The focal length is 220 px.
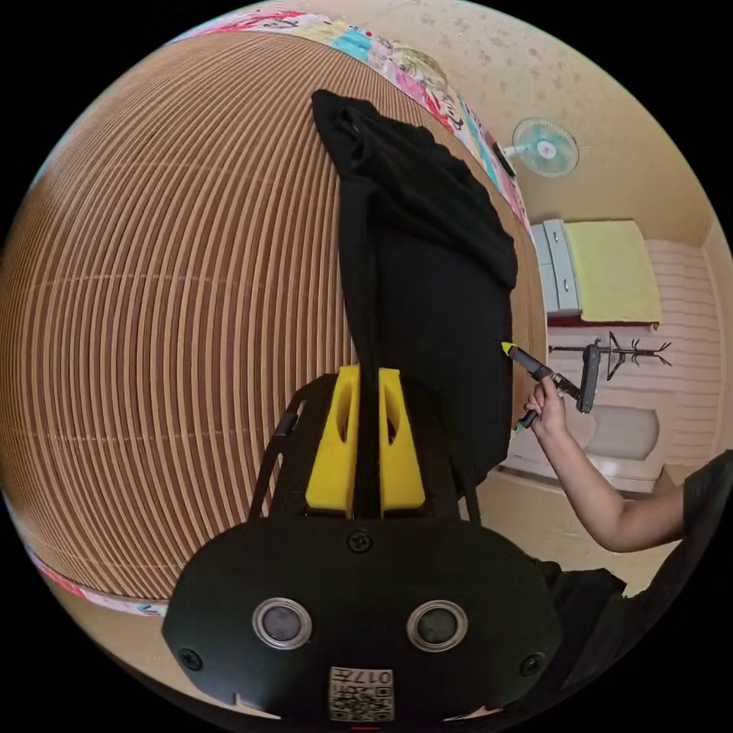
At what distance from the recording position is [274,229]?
0.463ft

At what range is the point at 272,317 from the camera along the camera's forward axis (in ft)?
0.490

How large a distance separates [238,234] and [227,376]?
105 millimetres

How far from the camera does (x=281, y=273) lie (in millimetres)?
150

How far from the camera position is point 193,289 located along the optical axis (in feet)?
0.354

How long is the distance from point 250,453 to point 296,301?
0.124 m

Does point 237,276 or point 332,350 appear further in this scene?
point 332,350

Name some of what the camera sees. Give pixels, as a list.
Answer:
- striped bamboo mat (168,321)
- black long sleeve (428,291)

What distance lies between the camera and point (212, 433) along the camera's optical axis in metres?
0.122

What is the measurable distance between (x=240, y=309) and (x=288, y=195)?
114mm

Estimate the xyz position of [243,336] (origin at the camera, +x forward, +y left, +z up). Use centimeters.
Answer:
(13.6, 8.9, 2.6)

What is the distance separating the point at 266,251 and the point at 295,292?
41 mm

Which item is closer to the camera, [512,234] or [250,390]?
[250,390]

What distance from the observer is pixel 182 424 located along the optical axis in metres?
0.108

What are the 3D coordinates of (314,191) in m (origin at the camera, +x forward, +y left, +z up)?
(0.159, 0.054, 0.174)

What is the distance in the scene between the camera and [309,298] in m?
0.169

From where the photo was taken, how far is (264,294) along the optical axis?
0.143 meters
